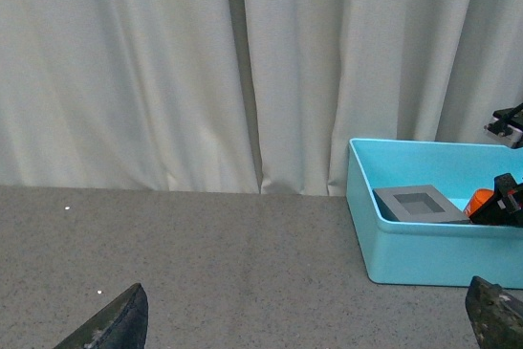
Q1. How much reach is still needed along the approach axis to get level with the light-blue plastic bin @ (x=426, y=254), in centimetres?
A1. 29.3

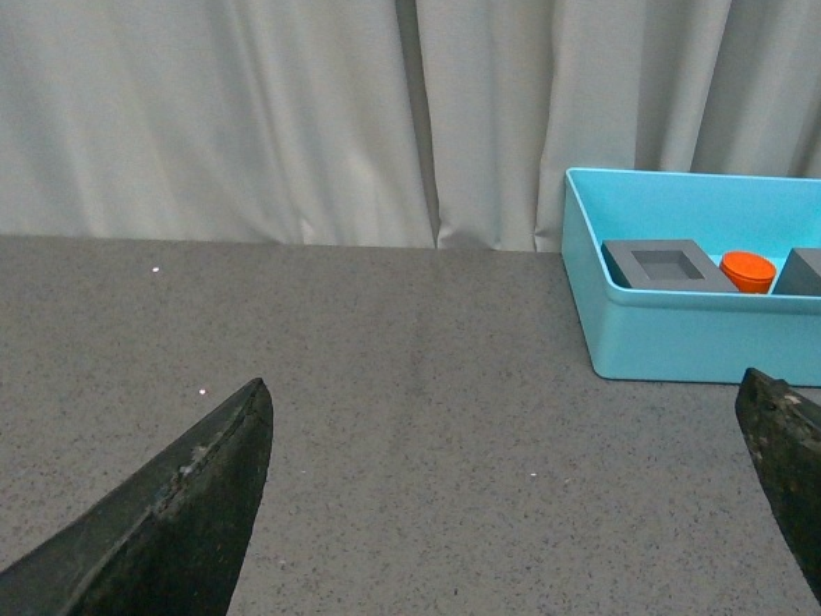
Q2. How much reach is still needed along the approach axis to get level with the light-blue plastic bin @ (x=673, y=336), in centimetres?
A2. 29.3

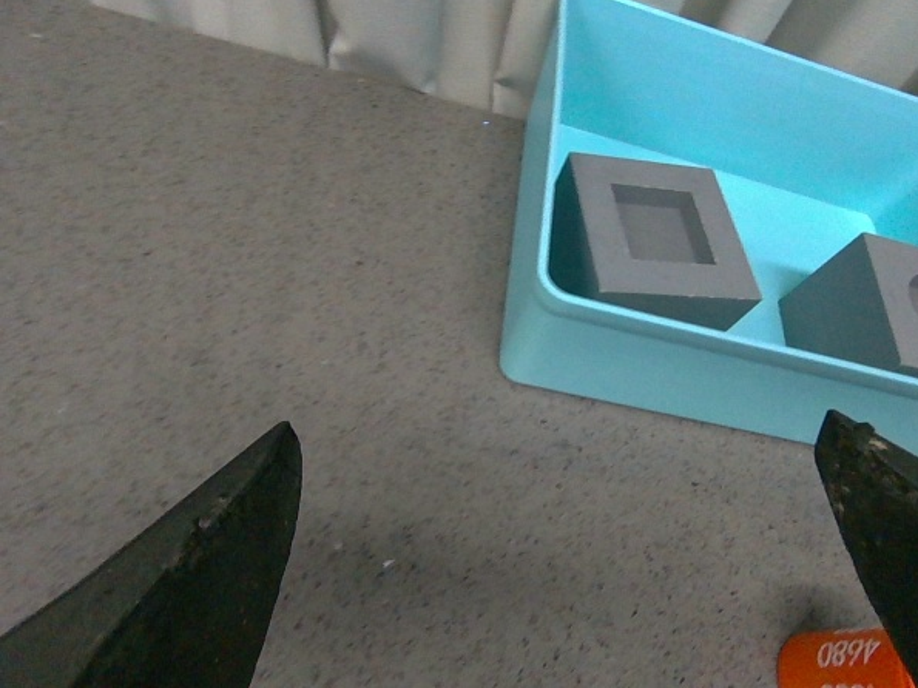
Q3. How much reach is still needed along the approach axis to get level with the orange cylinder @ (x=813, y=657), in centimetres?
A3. 8.9

